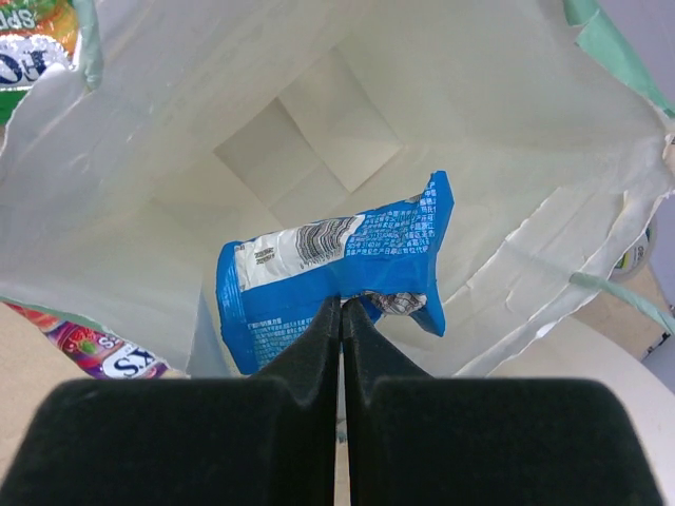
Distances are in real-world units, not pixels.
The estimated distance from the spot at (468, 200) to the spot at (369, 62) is 0.15 m.
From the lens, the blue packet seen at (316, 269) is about 0.15 m away.
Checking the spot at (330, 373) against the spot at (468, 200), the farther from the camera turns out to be the spot at (468, 200).
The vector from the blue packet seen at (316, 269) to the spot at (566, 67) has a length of 0.14 m.
